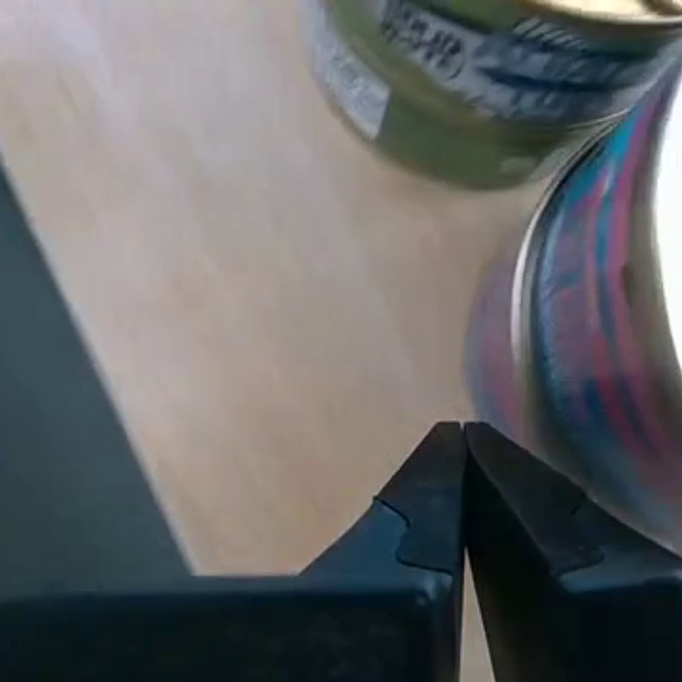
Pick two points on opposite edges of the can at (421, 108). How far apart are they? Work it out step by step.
Real span ≈ 5.7 cm
Edge pixels: (315, 65), (559, 164)
Apparent span = sqrt((559 - 315)^2 + (164 - 65)^2) = 263 px
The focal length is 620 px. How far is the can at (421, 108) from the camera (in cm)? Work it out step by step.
Depth = focal length * real span / apparent span = 620 * 5.7 / 263 = 13.4 cm
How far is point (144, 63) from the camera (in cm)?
13.8
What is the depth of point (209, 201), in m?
0.137
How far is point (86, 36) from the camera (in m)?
0.137
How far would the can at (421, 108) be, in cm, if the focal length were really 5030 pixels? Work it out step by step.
Depth = focal length * real span / apparent span = 5030 * 5.7 / 263 = 109.0 cm
